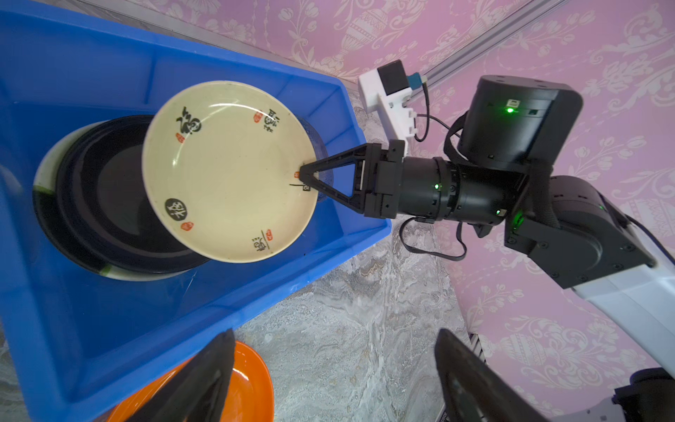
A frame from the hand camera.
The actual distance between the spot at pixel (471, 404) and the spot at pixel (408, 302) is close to 0.480 m.
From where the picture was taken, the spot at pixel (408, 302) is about 0.521 m away.
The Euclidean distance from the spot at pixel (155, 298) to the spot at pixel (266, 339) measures 0.131 m.
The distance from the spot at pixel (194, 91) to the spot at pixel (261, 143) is 0.068 m.
